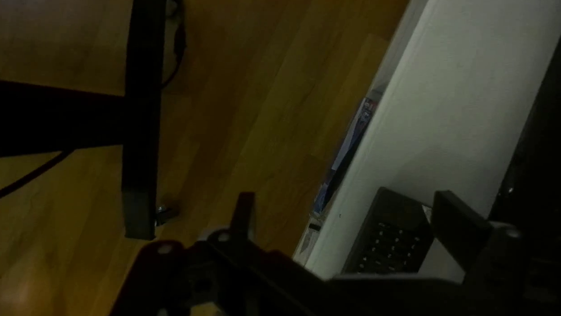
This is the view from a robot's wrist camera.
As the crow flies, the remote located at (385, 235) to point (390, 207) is 2.3 centimetres.
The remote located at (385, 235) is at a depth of 26.8 centimetres.
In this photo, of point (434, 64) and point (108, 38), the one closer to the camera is point (434, 64).
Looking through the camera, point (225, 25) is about 88.5 centimetres away.
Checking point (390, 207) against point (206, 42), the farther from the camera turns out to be point (206, 42).
